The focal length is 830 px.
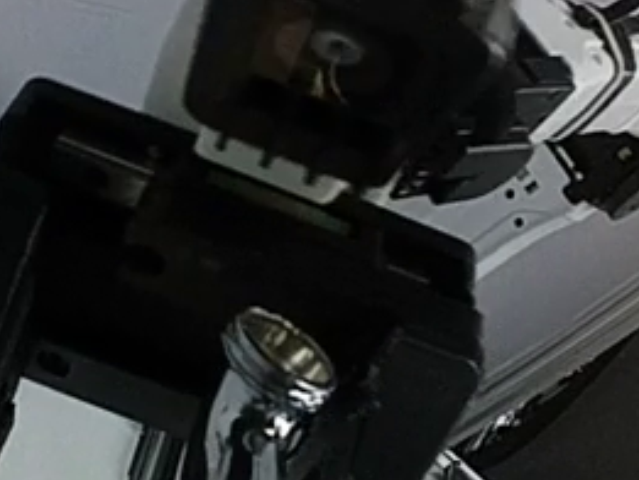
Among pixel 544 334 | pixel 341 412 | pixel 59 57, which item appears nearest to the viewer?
pixel 341 412

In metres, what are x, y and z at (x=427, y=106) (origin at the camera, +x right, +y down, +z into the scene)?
(0.015, -0.018, 0.111)

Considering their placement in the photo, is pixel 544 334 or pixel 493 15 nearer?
pixel 493 15

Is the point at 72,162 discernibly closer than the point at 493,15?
No

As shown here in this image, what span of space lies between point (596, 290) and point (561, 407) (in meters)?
0.681

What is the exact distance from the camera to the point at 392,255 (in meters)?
0.168

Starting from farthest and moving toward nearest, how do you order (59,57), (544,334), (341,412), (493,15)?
1. (544,334)
2. (59,57)
3. (341,412)
4. (493,15)

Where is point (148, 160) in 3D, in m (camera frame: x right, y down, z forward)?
(-0.034, -0.016, 0.161)

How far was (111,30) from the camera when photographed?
68.1 cm

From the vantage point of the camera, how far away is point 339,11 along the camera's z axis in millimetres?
98

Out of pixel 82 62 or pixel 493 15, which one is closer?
pixel 493 15

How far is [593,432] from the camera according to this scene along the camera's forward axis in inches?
57.88

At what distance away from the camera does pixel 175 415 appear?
182 millimetres

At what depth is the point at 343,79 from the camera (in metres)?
0.111

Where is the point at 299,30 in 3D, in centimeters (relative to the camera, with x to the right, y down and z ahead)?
(-0.2, -2.6, 10.3)

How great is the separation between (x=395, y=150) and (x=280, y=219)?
0.043 metres

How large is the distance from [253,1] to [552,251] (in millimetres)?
717

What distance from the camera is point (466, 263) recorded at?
6.65 inches

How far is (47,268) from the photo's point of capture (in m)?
0.168

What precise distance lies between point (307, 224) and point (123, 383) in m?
0.056

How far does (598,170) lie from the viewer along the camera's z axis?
0.484m

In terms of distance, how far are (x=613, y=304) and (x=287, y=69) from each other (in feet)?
2.469

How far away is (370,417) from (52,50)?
0.630m
